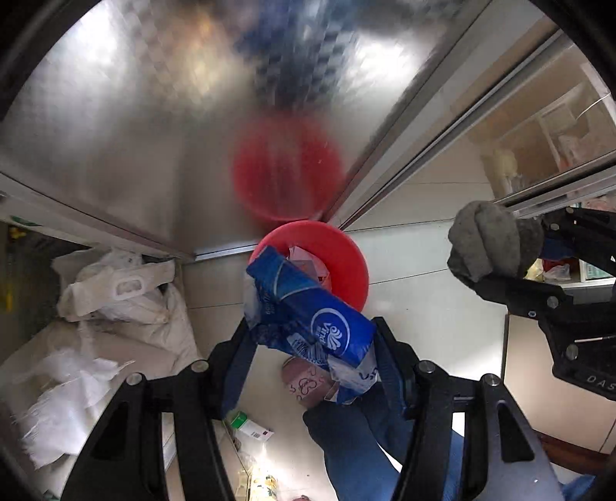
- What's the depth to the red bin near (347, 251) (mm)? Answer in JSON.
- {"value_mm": 401}
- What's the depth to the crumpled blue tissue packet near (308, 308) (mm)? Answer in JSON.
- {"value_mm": 98}
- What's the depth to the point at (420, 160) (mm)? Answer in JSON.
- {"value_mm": 205}
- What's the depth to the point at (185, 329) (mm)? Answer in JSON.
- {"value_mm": 416}
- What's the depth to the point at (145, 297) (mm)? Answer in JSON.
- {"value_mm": 350}
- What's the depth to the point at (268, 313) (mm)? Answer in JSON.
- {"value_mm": 103}
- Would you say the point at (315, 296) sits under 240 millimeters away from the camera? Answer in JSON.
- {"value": true}
